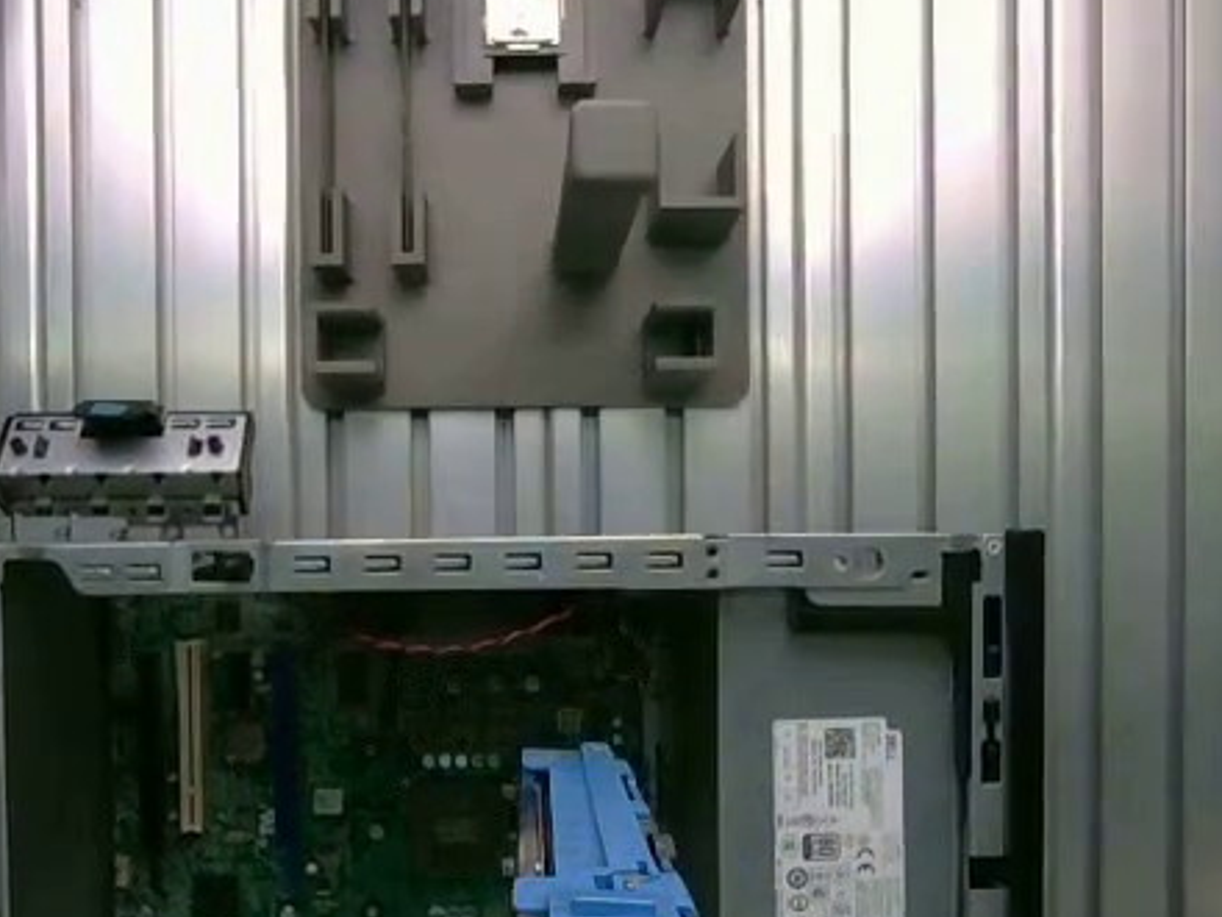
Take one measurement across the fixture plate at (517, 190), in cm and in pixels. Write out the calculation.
Physical span: about 20.4 cm
Edges: (295, 162), (748, 162)
Apparent span = 748 - 295 = 453 px
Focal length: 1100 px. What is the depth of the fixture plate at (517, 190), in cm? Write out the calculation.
Depth = focal length * physical span / apparent span = 1100 * 20.4 / 453 = 49.5 cm
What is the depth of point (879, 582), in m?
0.344
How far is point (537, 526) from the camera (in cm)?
51.6
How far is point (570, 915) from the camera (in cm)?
15.1
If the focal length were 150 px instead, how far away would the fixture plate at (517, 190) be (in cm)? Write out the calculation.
Depth = focal length * physical span / apparent span = 150 * 20.4 / 453 = 6.8 cm
